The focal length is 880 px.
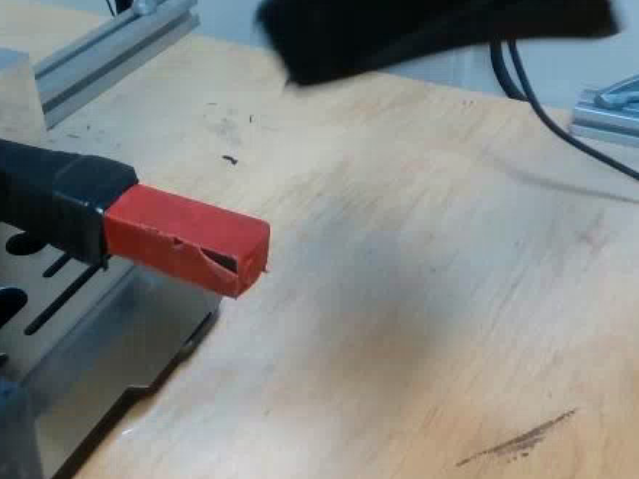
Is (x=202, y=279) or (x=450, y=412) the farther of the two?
(x=450, y=412)

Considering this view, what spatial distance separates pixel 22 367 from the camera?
0.34m

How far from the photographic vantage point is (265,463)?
0.38 metres

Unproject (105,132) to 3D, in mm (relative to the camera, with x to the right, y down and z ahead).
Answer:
(-147, -73, 605)

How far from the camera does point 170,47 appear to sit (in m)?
0.72

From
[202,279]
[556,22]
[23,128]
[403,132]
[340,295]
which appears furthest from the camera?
[403,132]

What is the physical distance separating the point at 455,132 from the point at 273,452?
0.30 meters

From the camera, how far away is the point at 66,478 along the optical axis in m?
0.37

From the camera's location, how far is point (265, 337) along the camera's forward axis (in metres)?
0.44

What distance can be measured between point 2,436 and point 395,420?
304mm

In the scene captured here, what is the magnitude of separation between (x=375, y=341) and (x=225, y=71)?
0.32 metres

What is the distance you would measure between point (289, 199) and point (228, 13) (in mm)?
820

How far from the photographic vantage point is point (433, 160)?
579 millimetres

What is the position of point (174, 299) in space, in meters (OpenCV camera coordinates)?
(-0.066, 0.028, 0.401)

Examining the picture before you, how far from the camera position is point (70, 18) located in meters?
0.76

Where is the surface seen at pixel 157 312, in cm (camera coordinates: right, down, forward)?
(-7.2, 3.3, 39.1)

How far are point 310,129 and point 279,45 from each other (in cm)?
40.2

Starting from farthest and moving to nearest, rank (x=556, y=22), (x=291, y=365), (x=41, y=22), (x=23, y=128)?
(x=41, y=22) → (x=23, y=128) → (x=291, y=365) → (x=556, y=22)

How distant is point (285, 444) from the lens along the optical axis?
38.5 cm

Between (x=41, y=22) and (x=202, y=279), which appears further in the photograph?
(x=41, y=22)

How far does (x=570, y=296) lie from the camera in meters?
0.47

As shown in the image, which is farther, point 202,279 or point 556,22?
point 202,279

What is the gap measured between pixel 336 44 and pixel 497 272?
296 mm
